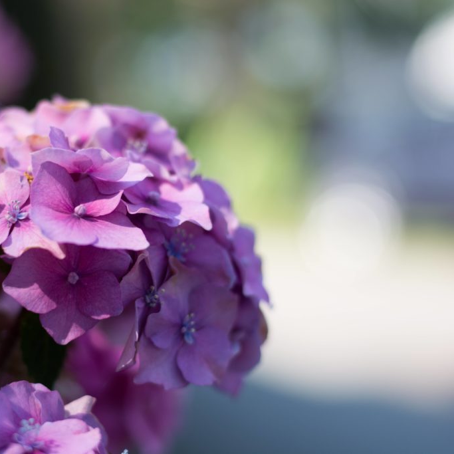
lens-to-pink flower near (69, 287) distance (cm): 40.8
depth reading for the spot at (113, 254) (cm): 40.3
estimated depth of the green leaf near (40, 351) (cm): 43.5
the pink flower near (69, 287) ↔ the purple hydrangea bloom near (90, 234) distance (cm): 2.5
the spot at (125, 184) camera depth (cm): 41.1
